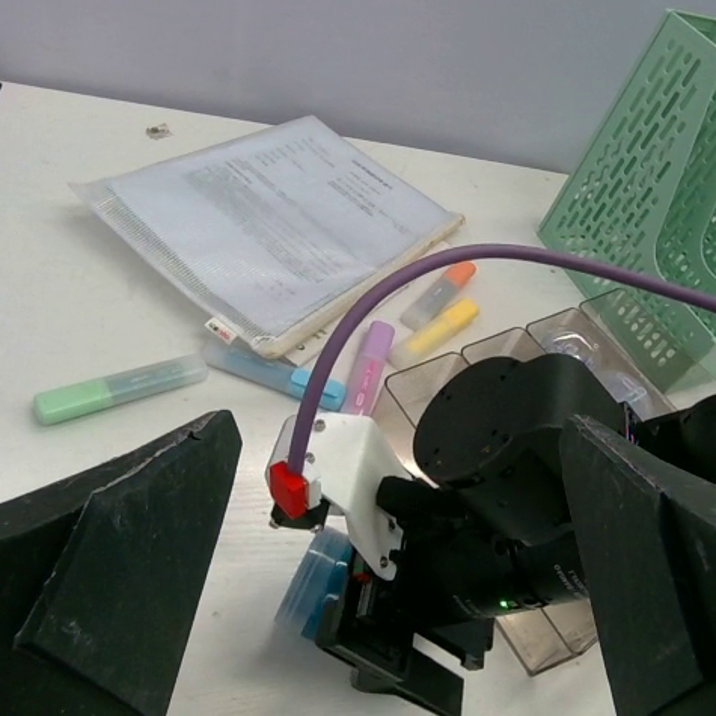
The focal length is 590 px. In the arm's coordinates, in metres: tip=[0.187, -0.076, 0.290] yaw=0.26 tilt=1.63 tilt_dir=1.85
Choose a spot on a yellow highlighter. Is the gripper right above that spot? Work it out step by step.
Yellow highlighter: pixel (451, 320)
Spot straight below the gripper: (255, 693)
Gap right in the picture: about 0.122 m
Gap up in the picture: about 0.327 m
Picture right, in the arm's axes = (cos(yaw), sin(yaw)) = (cos(0.26), sin(0.26)) = (0.966, 0.257)
Picture up, in the arm's axes = (-sin(yaw), cos(yaw)) = (-0.257, 0.966)
Move = gap right * picture right + gap up * picture up = 0.122 * (0.966, 0.257) + 0.327 * (-0.257, 0.966) = (0.034, 0.347) m
Goal = tip + move = (0.187, -0.076) + (0.034, 0.347) = (0.221, 0.271) m
Distance to move = sqrt(0.034^2 + 0.347^2) = 0.349 m
Lined up (within 0.02 m)? 0.349 >= 0.02, so no
